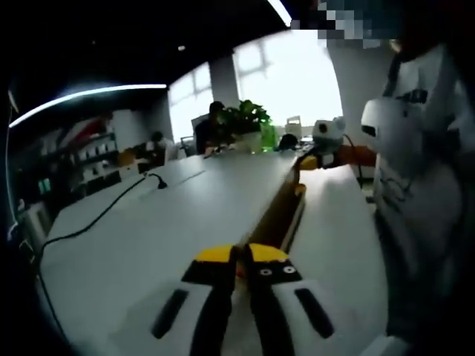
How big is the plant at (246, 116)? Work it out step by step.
Real size ≈ 27.7 cm
Opposite edges: (226, 127), (263, 109)
Size in pixels = √((263 - 226)² + (127 - 109)²) = 41 px
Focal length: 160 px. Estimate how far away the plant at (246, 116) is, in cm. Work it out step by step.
Depth = focal length × real size / size in pixels = 160 × 27.7 / 41 = 108.1 cm
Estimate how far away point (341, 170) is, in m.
0.42
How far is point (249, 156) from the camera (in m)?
0.90
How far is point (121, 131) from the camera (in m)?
3.79
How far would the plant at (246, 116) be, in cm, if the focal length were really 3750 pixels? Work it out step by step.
Depth = focal length × real size / size in pixels = 3750 × 27.7 / 41 = 2533.5 cm
